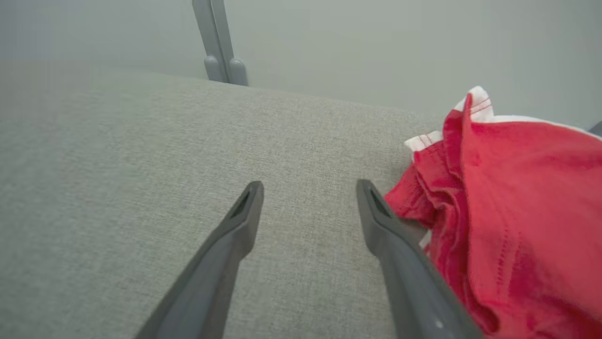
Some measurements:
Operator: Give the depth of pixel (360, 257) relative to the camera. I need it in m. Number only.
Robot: 0.16
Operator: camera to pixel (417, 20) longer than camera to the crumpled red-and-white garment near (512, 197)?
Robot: Yes
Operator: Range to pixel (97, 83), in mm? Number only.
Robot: 278
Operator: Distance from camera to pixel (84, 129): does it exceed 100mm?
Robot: Yes
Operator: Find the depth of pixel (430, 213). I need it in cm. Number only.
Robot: 15
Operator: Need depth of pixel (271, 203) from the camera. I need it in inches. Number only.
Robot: 7
